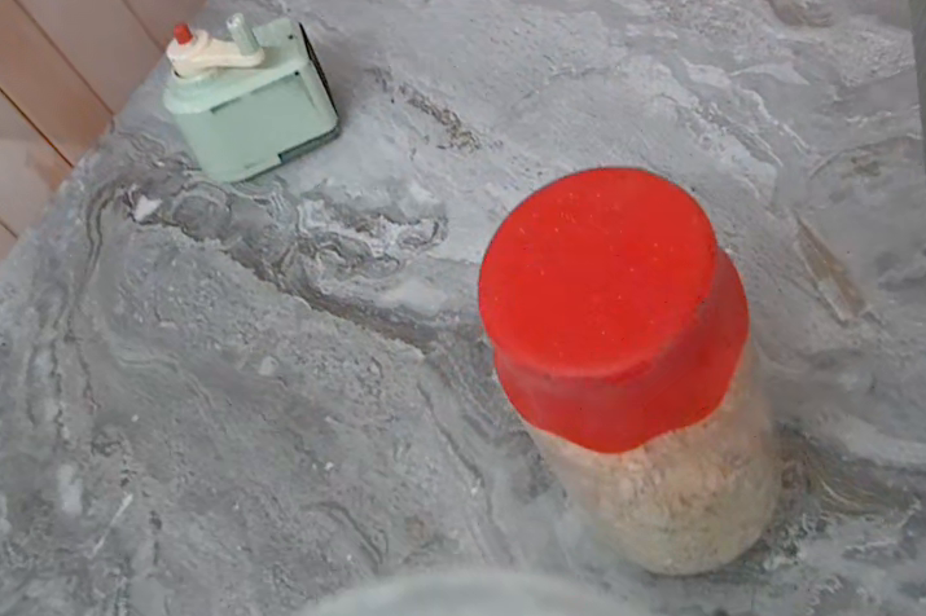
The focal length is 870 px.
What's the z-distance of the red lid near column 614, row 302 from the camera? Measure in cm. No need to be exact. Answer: From where the picture was taken, the red lid near column 614, row 302 is about 22 cm away.
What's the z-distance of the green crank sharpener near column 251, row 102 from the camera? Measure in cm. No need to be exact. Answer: From where the picture was taken, the green crank sharpener near column 251, row 102 is about 49 cm away.
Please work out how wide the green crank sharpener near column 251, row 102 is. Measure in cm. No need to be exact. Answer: The physical width of the green crank sharpener near column 251, row 102 comes out to 9 cm.
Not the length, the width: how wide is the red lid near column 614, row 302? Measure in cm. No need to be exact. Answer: The red lid near column 614, row 302 has a width of 6 cm.
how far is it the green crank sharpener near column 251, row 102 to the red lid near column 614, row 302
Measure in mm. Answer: The distance from the green crank sharpener near column 251, row 102 to the red lid near column 614, row 302 is 323 mm.
